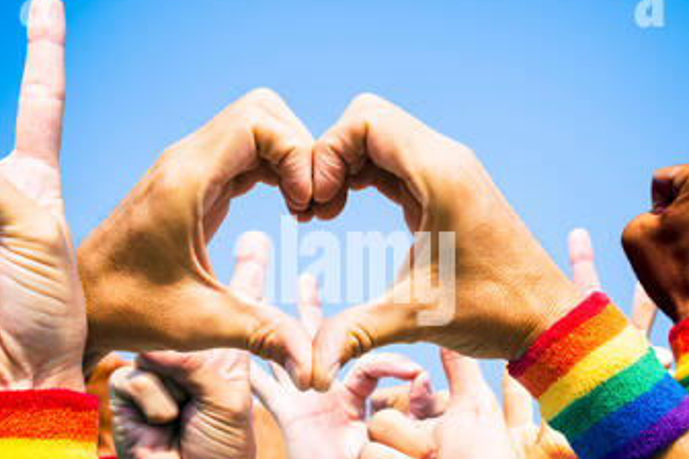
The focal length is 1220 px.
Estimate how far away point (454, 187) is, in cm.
56.4
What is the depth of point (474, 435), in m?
0.675
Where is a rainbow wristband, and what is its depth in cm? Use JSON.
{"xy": [605, 390], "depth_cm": 56.8}
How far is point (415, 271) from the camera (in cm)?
57.9
